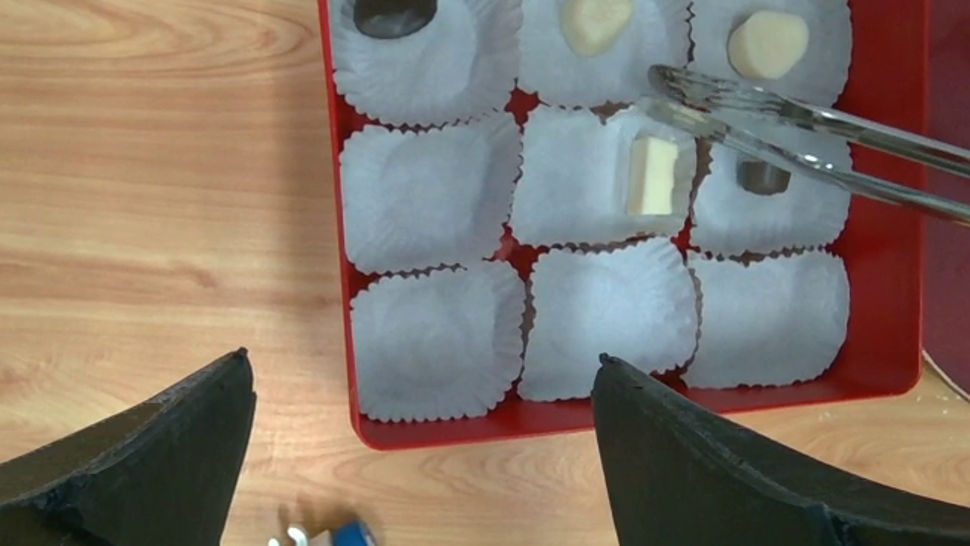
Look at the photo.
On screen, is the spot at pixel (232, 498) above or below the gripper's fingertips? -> Below
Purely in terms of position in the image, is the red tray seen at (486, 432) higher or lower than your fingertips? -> Lower
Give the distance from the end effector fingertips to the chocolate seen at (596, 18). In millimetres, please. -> Roughly 215 mm
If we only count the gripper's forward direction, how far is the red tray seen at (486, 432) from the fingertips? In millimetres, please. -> Roughly 48 mm
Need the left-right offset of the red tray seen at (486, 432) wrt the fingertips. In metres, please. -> Right by 0.026 m
